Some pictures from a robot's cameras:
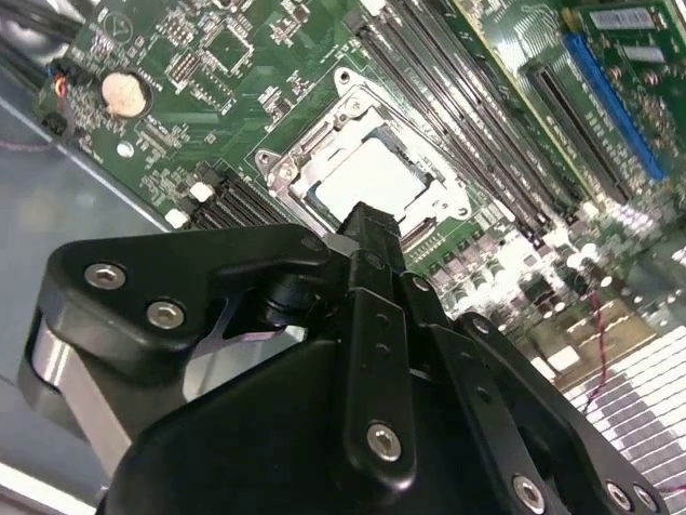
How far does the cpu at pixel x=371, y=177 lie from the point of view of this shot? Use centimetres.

around 21.9 centimeters

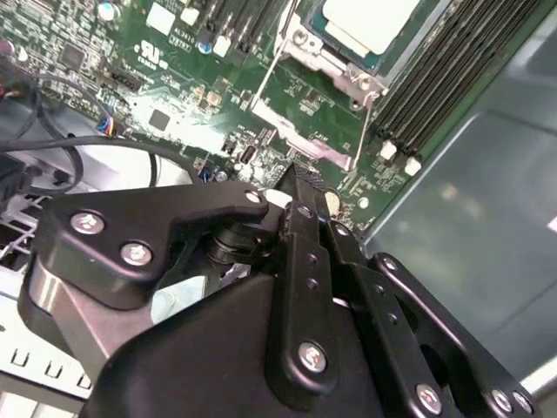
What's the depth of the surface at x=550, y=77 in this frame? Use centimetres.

around 18.0 centimeters

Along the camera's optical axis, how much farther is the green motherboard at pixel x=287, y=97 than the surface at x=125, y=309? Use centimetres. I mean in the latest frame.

around 14.6 centimeters

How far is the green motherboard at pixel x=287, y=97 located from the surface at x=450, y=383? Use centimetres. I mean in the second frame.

around 17.4 centimeters

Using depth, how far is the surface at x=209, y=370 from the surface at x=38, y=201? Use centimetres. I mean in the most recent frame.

around 22.4 centimeters

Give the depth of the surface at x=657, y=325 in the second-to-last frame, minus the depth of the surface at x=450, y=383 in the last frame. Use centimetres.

14.3 centimeters

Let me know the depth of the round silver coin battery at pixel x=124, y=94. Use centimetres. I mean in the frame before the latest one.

around 19.8 centimeters

